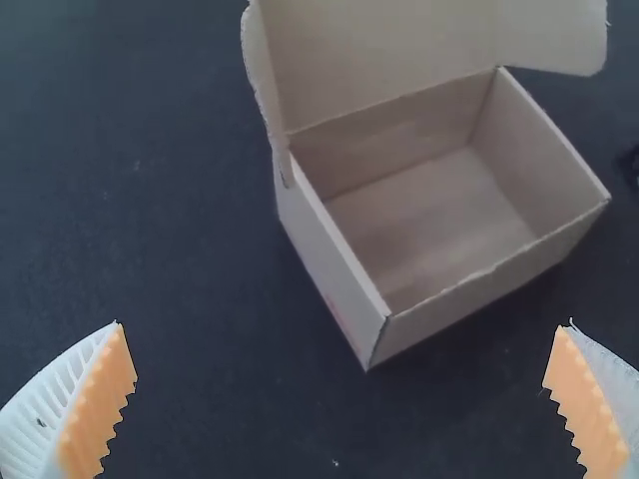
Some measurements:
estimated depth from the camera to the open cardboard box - 41.3 centimeters
